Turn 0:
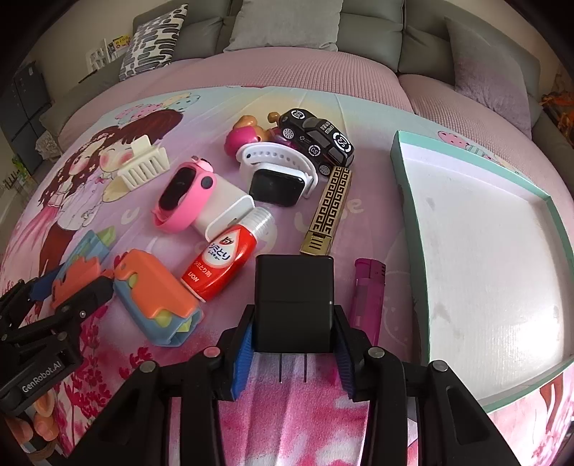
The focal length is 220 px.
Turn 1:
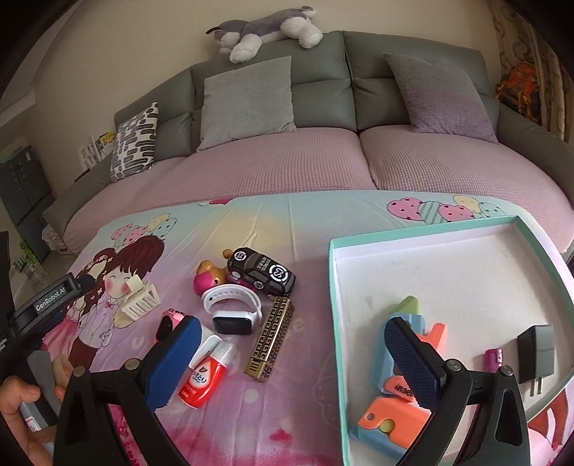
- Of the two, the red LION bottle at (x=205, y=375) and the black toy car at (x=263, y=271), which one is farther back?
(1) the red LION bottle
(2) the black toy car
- 2
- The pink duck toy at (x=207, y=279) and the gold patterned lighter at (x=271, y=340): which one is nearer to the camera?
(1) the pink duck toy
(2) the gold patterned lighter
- 2
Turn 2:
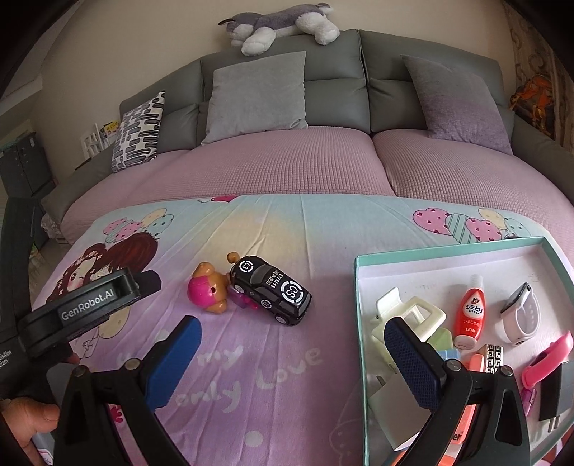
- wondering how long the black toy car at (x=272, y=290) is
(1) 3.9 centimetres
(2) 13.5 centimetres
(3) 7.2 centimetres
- 3
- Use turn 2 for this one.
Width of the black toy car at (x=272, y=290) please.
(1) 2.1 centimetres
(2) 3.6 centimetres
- 2
